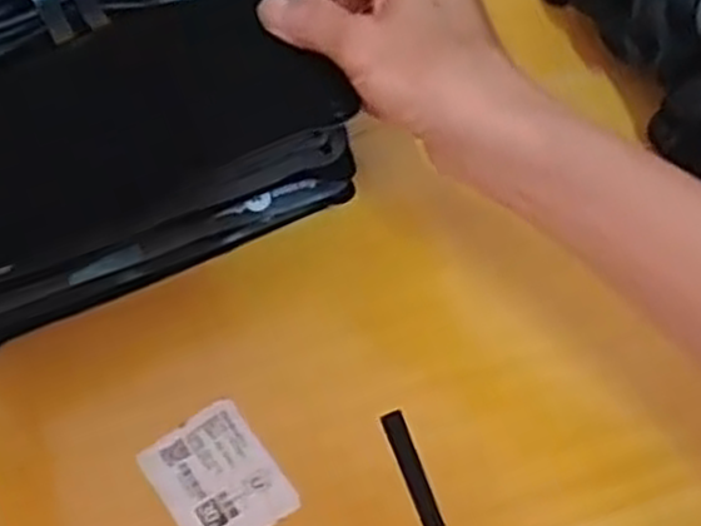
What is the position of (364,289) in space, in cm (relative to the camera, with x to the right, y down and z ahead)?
(0.8, 1.5, 53.8)

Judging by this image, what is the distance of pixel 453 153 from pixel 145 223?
164 millimetres

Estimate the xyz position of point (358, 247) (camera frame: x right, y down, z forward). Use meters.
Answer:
(0.004, -0.009, 0.535)

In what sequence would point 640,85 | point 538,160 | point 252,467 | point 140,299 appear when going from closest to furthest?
point 538,160 < point 252,467 < point 640,85 < point 140,299

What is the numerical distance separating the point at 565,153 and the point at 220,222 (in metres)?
0.169

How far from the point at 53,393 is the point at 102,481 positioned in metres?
0.056

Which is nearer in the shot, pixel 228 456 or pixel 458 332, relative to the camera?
pixel 228 456

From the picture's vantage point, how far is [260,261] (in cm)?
53.7

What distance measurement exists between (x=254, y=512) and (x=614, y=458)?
19.8 centimetres

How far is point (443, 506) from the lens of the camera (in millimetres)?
530

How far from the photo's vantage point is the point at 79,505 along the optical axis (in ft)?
1.652

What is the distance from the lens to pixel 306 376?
542mm

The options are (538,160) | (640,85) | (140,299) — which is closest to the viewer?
(538,160)

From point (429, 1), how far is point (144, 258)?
177 mm

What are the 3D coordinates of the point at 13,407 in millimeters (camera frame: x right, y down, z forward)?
(-181, 78, 493)

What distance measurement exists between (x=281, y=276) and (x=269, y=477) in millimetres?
155

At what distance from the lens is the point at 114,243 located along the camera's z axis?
0.434 m

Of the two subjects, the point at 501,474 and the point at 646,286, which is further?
the point at 501,474

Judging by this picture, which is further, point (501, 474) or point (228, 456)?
point (501, 474)

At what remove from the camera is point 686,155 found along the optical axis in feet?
1.549

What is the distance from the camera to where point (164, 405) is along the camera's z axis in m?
0.530

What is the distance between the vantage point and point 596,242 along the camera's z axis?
1.113 ft

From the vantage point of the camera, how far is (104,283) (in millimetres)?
435
